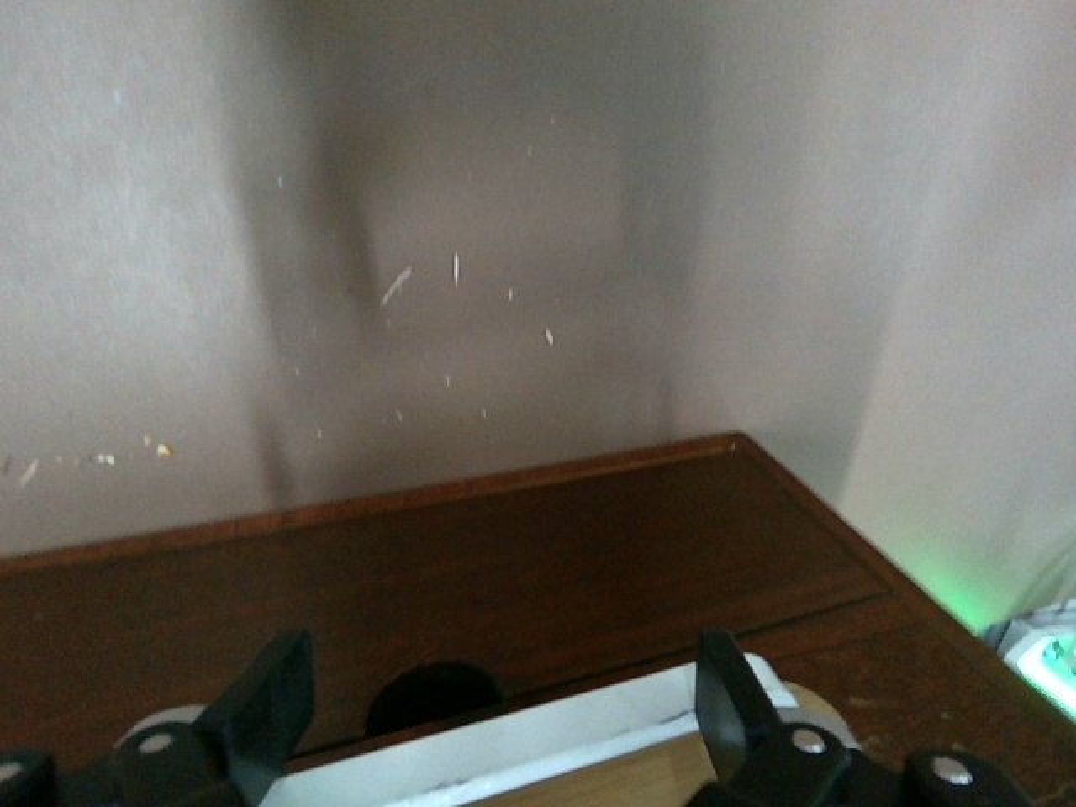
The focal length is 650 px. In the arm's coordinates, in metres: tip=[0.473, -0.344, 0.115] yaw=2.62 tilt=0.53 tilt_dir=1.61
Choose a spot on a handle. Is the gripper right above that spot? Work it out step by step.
Handle: pixel (557, 735)
Spot straight below the gripper: (502, 657)
Offset right in the image ≈ 0.006 m
Offset up in the image ≈ 0.001 m
Image right, in the arm's axes = (cos(yaw), sin(yaw)) = (cos(2.62), sin(2.62)) = (-0.867, 0.498)
Image up, in the arm's axes = (-sin(yaw), cos(yaw)) = (-0.498, -0.867)
Move = offset right × image right + offset up × image up = 0.006 × (-0.867, 0.498) + 0.001 × (-0.498, -0.867) = (-0.006, 0.002) m
New position = tip + move = (0.473, -0.344) + (-0.006, 0.002) = (0.467, -0.342) m
Distance to move = √((-0.006)² + 0.002²) = 0.006 m
Lined up (within 0.02 m)? 0.006 < 0.02, so yes
